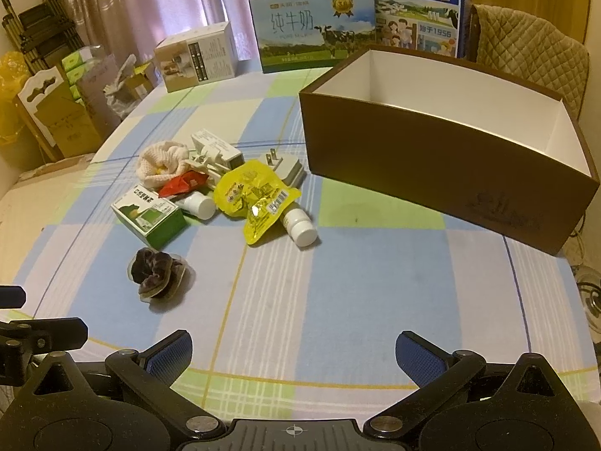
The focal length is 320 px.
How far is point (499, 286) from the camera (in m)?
0.271
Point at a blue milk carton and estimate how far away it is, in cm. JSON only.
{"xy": [424, 6], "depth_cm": 47.7}
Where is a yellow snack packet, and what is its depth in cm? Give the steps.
Pixel: (251, 192)
Opposite edges: (232, 216), (274, 172)
Span in pixels = √((274 − 232)² + (216 − 172)²) = 61 px
Physical span ≈ 7.3 cm
Depth = focal length × physical span ÷ span in pixels = 320 × 7.3 ÷ 61 = 38.3 cm
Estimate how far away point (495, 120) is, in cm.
40.8
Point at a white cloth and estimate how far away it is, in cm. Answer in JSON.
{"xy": [160, 163], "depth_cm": 39.4}
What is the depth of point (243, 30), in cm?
132.3
